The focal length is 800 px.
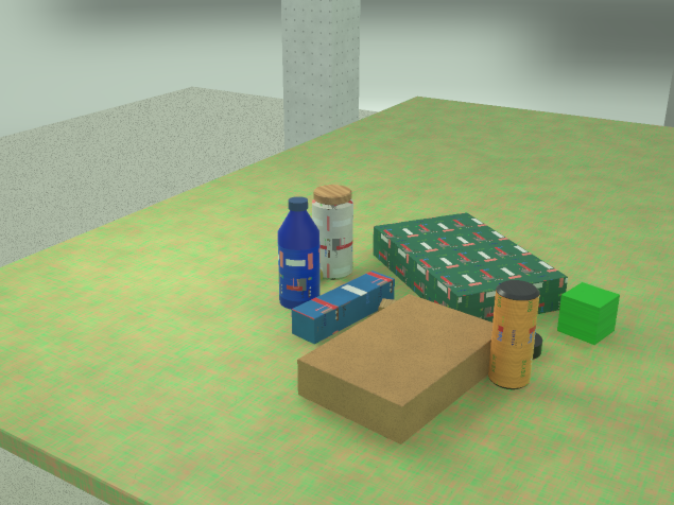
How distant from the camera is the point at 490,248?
131.8 centimetres

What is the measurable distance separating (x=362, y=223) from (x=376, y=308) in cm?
37.7

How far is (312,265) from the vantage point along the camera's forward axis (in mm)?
1214

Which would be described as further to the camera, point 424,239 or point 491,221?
point 491,221

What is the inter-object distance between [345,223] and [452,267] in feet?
0.613

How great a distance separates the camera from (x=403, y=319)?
3.595 feet

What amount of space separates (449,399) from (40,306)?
2.165ft

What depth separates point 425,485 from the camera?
863 millimetres

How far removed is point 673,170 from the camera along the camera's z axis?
189.5cm

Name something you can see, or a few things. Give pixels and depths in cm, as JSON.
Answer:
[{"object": "box", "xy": [398, 366], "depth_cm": 98.4}, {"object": "can", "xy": [513, 334], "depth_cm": 100.0}, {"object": "block", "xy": [588, 313], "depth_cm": 113.3}]

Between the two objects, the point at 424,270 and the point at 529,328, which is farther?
the point at 424,270

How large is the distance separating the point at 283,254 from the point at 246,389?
25.1cm

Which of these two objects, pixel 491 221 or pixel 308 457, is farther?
pixel 491 221

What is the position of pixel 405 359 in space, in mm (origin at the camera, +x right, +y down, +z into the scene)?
(86, 133, 1001)

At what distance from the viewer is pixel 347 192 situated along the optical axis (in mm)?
1294

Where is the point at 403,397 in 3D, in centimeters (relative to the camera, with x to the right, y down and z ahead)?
(7.7, 16.6, 92.3)

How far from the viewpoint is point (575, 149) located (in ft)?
6.763

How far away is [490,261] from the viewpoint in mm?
1270
